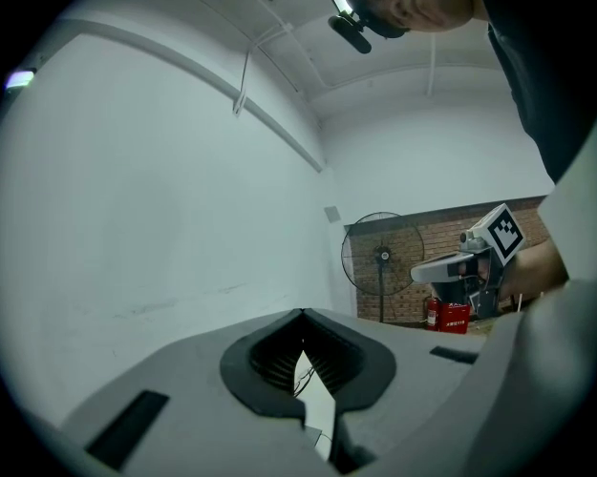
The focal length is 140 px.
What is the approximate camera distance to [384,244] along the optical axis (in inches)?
52.65

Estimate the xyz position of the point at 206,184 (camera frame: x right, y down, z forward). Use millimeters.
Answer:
(-379, -224, 518)

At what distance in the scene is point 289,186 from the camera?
1.08 meters

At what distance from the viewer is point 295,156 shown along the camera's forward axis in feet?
4.07

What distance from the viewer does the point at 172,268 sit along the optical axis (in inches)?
14.99

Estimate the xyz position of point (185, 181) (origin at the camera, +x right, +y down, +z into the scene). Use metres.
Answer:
(-0.424, -0.214, 0.442)

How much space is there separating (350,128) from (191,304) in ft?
7.88

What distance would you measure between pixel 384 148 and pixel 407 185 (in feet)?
1.78

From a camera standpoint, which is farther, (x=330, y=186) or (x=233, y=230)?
(x=330, y=186)

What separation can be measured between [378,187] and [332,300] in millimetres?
1389

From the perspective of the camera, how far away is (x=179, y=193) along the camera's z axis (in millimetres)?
420

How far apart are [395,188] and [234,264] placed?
66.98 inches

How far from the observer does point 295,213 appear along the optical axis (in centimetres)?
110.1

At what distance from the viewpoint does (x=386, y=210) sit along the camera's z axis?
56.19 inches

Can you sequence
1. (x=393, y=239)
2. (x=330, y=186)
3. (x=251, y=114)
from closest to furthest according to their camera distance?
(x=251, y=114) → (x=393, y=239) → (x=330, y=186)

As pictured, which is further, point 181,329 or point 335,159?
point 335,159

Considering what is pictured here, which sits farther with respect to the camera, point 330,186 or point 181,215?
point 330,186

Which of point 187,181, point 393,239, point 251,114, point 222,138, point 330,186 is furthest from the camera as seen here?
point 330,186

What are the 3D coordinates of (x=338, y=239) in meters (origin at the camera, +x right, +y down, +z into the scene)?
(0.481, 0.017, 1.689)

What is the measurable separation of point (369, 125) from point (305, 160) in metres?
1.10

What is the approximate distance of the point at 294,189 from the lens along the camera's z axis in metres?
1.15

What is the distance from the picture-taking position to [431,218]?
4.298ft

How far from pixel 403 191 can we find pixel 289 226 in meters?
1.32
